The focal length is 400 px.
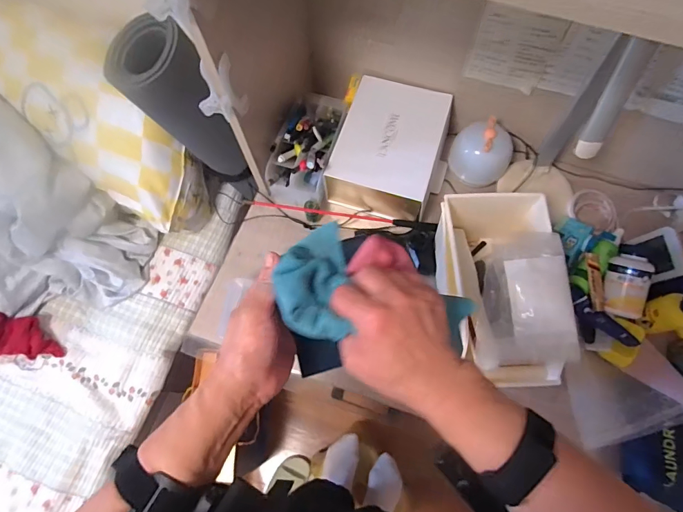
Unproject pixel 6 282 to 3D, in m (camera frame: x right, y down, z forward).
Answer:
(-0.788, 0.062, 0.977)

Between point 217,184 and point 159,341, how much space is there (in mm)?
447

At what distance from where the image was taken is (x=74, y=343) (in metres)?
1.025

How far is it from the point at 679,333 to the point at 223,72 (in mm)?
848

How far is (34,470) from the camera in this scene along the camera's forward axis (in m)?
0.940

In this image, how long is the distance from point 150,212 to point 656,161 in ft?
3.520

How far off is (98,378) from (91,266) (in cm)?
27.3

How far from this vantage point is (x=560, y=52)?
0.600m

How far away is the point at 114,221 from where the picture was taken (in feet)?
3.388

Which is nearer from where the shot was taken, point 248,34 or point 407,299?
point 407,299

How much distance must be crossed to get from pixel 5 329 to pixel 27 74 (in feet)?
1.935

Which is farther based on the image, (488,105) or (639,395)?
(488,105)

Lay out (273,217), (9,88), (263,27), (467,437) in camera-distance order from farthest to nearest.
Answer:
(9,88), (273,217), (263,27), (467,437)

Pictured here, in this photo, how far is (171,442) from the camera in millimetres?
304

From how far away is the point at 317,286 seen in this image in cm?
34.2

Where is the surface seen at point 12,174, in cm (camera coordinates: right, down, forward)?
(-71.3, -17.9, 89.7)

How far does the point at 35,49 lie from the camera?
87.3 cm

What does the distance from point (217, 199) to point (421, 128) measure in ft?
2.122

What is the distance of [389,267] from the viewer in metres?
0.368

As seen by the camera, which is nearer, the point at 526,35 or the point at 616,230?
the point at 526,35

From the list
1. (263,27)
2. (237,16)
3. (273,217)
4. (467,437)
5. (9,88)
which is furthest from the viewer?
(9,88)

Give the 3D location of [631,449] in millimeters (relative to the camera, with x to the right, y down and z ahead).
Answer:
(447, 298, 598)

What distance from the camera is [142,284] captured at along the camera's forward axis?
106.6cm
